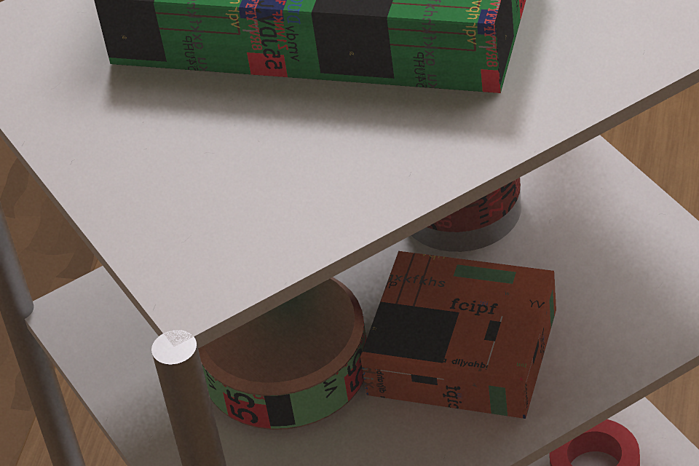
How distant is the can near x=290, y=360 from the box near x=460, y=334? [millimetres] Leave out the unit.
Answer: 85
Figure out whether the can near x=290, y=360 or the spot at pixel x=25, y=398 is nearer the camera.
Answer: can near x=290, y=360
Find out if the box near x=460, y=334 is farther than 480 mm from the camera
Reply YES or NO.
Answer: YES
